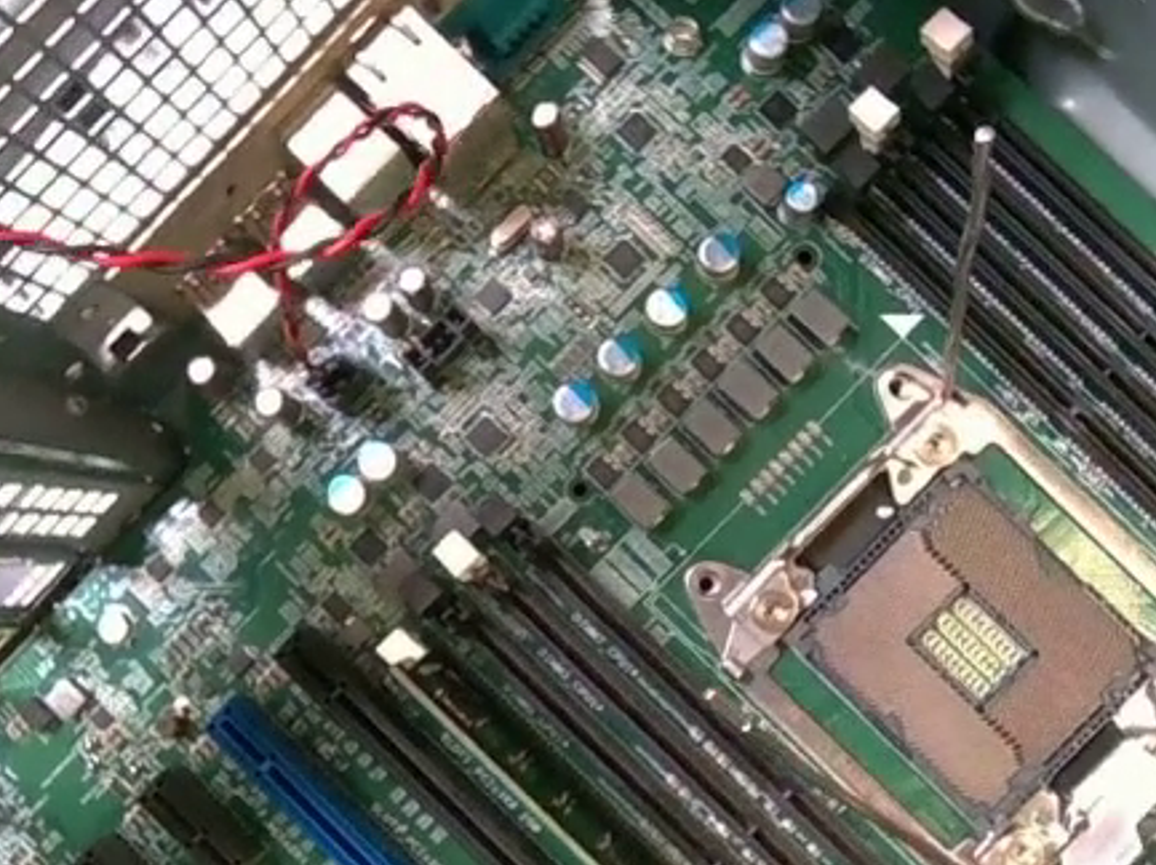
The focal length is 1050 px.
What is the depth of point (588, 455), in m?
0.217
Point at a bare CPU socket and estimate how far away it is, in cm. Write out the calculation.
Position in the image: (970, 636)
Endpoints: (872, 545), (1076, 749)
Size in the image = √((1076 - 872)² + (749 - 545)²) = 288 px
Real size ≈ 5.8 cm
Depth = focal length × real size / size in the image = 1050 × 5.8 / 288 = 21.1 cm
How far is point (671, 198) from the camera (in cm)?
21.7
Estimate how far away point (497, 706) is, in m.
0.212
